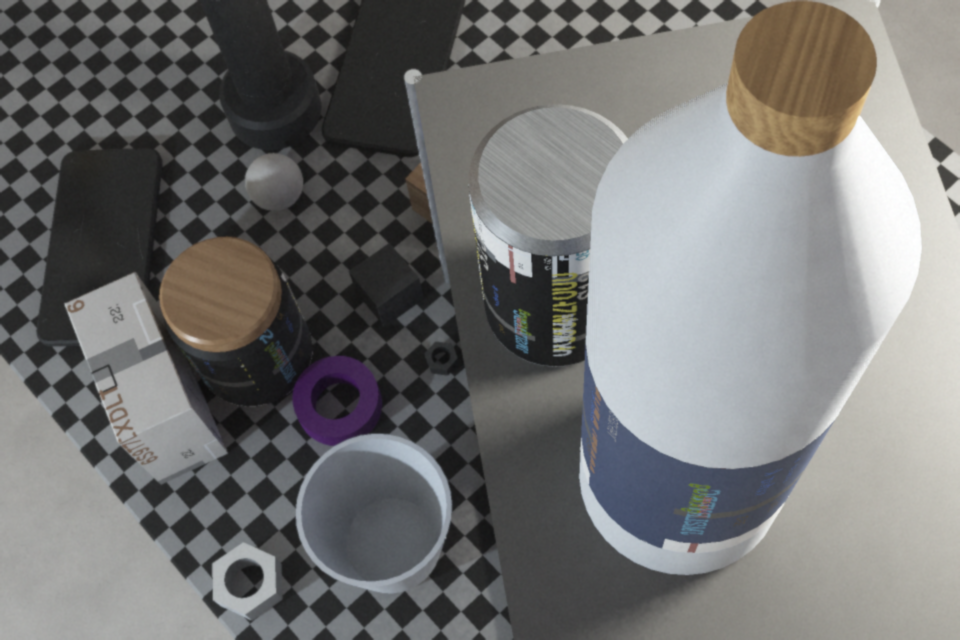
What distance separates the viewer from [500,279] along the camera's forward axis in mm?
510

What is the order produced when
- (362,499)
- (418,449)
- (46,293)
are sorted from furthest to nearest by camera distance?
(46,293) → (362,499) → (418,449)

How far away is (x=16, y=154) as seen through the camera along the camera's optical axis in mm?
926

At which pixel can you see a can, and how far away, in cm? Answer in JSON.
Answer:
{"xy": [539, 226], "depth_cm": 47.0}

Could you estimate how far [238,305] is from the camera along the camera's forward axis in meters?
0.75

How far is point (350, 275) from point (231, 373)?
11.1 centimetres

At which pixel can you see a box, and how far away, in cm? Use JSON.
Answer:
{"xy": [144, 380], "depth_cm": 75.2}

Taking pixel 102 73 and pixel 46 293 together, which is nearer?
pixel 46 293

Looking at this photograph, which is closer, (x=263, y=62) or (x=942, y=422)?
(x=942, y=422)

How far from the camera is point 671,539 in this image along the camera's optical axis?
486mm

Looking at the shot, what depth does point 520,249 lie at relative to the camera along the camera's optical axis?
47.2cm

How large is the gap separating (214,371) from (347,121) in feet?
0.76

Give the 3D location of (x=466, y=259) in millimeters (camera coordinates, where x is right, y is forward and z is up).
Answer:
(-6, 603, 29)

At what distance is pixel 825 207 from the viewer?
293 mm

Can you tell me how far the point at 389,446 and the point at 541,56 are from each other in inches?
9.60

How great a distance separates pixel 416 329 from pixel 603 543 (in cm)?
33.4

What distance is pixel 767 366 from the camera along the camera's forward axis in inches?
12.66

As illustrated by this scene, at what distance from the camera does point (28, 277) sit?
885 millimetres

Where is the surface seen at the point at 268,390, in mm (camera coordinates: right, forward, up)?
(-136, 812, -45)
